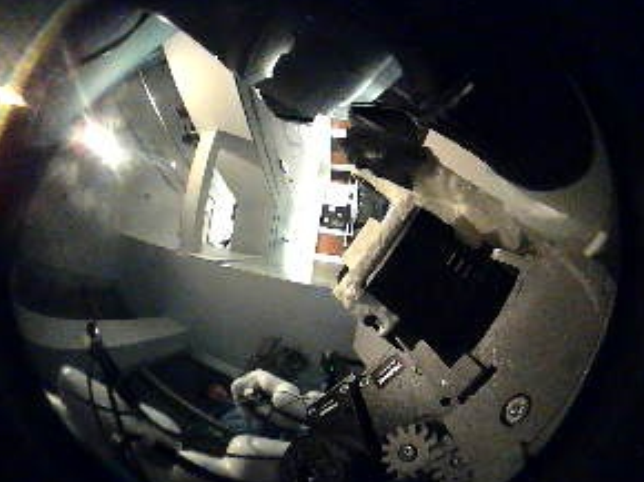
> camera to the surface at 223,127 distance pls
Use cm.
About 259.9 cm
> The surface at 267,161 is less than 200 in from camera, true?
Yes
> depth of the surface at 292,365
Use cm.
About 212.1 cm
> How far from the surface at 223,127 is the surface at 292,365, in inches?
About 173.9 in
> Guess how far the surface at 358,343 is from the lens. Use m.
About 1.114 m
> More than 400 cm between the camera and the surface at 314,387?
No
